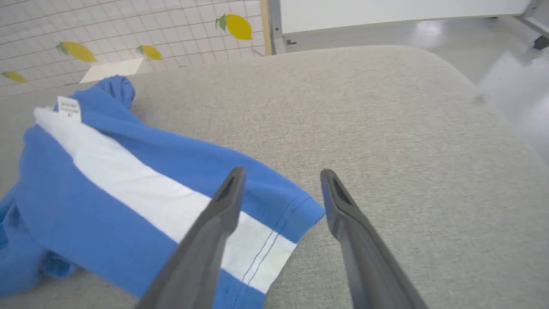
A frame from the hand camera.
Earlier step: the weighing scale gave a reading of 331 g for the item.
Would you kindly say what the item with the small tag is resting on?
A grey, speckled surface.

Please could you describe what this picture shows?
Two dark gripper fingers reach toward a blue and white piece of cloth lying on a grey speckled surface, with a white gridded material bearing yellow lemon-like shapes behind it.

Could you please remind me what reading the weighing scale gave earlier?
The scale gave a reading of 331 g.

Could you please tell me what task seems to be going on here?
A gripper seems to be handling or preparing to grasp a piece of fabric.

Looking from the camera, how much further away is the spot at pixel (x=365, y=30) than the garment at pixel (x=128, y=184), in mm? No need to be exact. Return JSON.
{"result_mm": 806}

